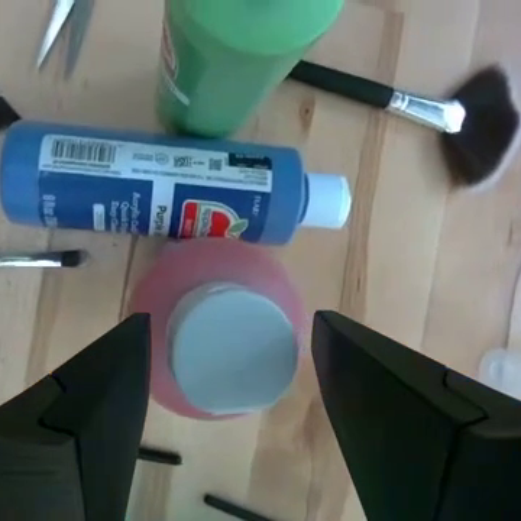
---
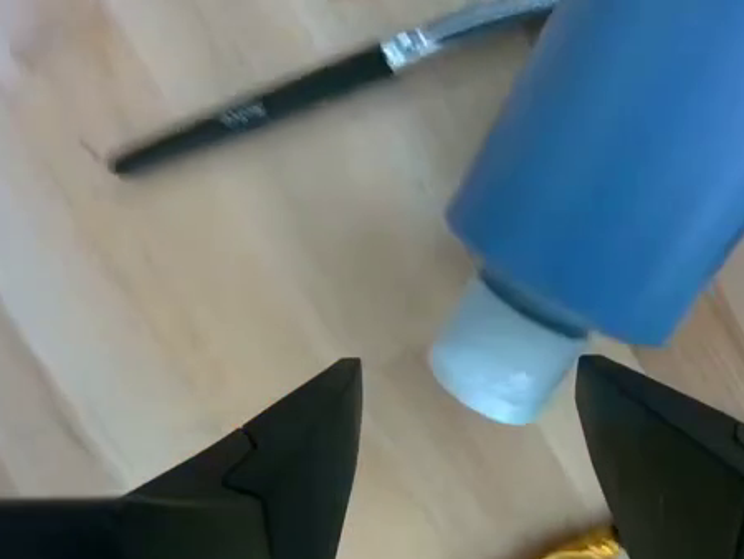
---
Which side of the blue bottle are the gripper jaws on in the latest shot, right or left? Left.
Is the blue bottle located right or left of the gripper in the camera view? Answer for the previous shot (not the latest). Left.
